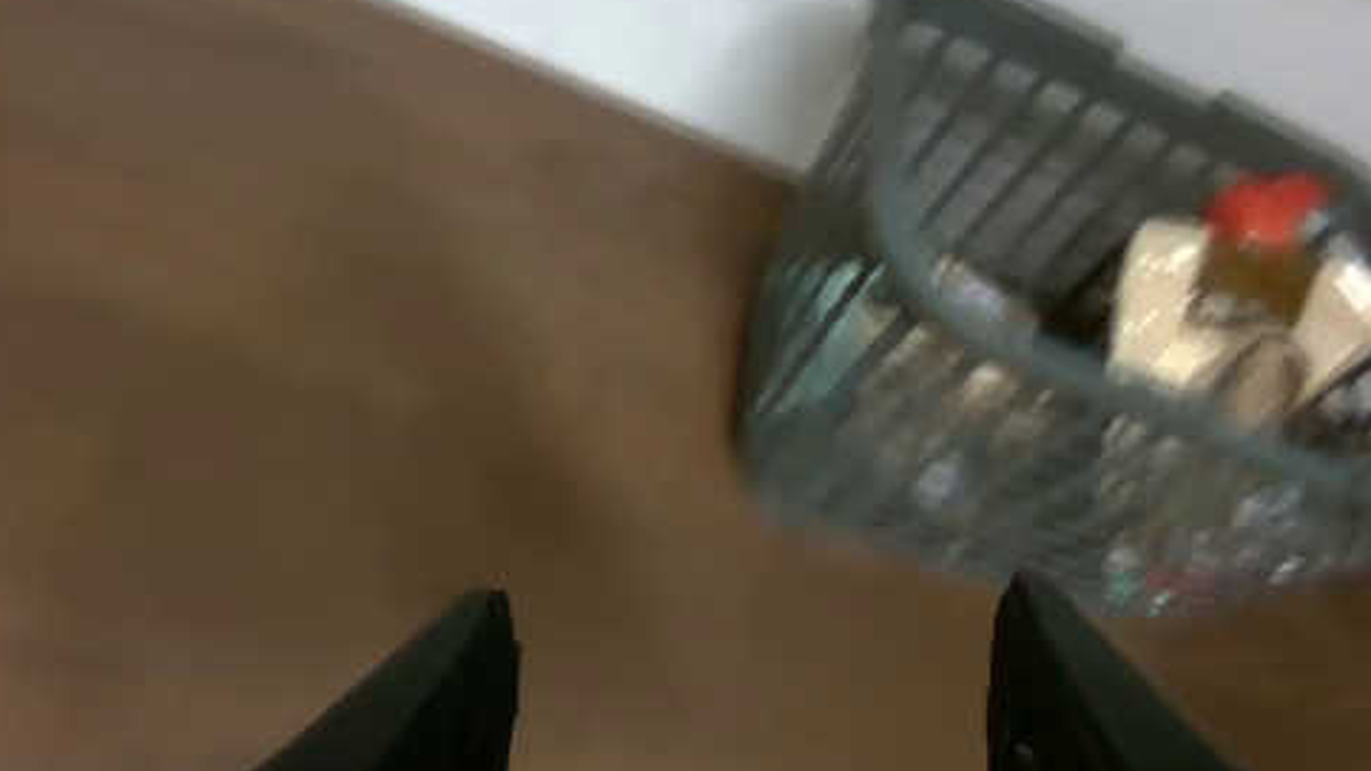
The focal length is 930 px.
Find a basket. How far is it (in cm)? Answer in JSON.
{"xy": [954, 439], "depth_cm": 49.1}
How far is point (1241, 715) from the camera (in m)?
0.68
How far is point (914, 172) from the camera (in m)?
0.67
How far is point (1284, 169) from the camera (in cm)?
63.3
